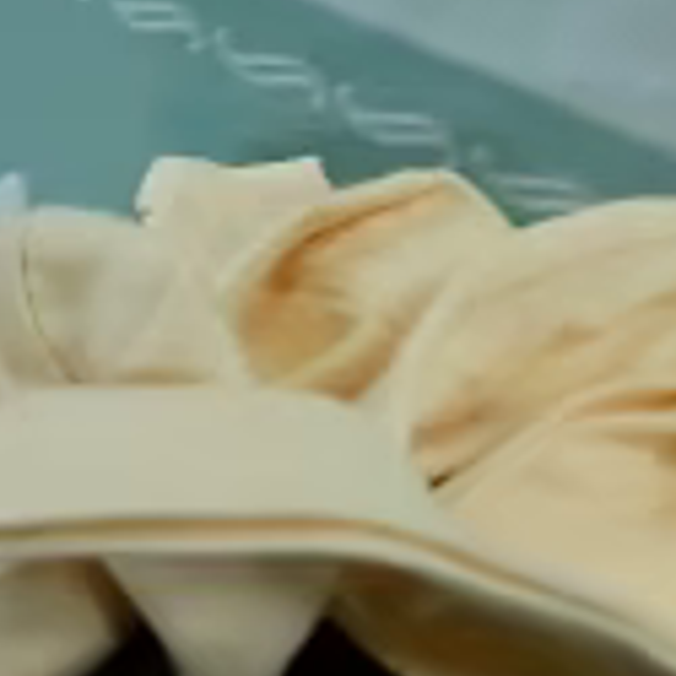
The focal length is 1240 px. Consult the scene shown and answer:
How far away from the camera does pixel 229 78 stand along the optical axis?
31.0cm

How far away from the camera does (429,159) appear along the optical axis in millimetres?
289

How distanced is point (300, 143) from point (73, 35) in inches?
2.96

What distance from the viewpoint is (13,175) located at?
1.110ft

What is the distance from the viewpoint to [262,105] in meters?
0.306

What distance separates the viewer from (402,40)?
291 mm

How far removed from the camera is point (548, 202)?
0.276 m

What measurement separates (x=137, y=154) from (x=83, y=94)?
0.024 meters

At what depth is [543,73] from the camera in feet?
0.912

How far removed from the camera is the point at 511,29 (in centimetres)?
28.1

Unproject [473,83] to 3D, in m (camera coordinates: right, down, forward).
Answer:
(0.030, -0.057, 0.284)

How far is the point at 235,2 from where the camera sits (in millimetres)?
310

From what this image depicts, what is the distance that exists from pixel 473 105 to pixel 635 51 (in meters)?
0.036

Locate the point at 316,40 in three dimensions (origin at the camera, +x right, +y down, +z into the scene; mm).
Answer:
(-5, -71, 300)

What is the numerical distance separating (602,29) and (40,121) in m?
0.150

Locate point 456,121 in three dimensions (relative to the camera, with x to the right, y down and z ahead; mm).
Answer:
(26, -49, 286)

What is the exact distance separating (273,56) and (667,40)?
0.301 ft

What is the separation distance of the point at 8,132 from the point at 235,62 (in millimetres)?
73
